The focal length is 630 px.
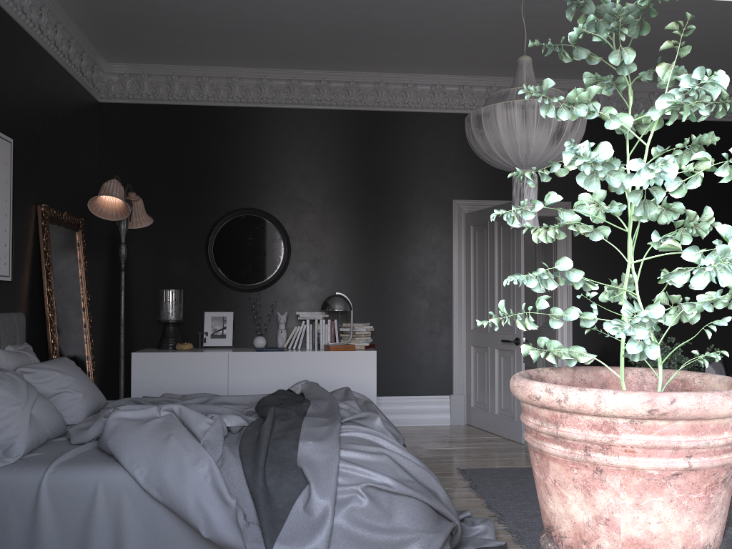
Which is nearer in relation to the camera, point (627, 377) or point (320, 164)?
point (627, 377)

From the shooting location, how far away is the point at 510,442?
623cm

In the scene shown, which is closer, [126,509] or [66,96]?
[126,509]

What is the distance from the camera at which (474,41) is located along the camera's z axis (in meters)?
6.15

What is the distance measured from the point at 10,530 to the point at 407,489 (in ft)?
6.18

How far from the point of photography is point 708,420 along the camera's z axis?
879 millimetres

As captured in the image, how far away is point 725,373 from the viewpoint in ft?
20.3

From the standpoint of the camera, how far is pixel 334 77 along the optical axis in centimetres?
698

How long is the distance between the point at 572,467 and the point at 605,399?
129 millimetres

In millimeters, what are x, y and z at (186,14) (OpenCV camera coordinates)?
(-1584, -2401, 5584)

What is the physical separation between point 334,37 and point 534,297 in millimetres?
8082

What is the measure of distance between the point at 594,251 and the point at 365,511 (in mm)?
5324

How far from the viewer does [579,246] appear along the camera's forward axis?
7.31 m

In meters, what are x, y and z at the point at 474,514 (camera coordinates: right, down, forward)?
(0.70, 1.47, 4.11)

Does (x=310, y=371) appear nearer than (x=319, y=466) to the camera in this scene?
No

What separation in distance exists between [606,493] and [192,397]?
3998 millimetres

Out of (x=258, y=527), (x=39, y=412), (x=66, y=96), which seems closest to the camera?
(x=258, y=527)

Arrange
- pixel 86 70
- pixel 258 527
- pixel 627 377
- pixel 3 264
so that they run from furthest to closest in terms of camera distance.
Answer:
pixel 86 70, pixel 3 264, pixel 258 527, pixel 627 377

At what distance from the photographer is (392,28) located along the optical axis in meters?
5.86

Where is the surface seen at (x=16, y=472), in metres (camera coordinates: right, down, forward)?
(-1.67, 0.89, 3.03)

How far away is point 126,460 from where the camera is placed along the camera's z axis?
3.08m

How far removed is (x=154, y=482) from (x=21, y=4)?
3.95 m

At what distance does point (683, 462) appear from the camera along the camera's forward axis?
2.89 ft
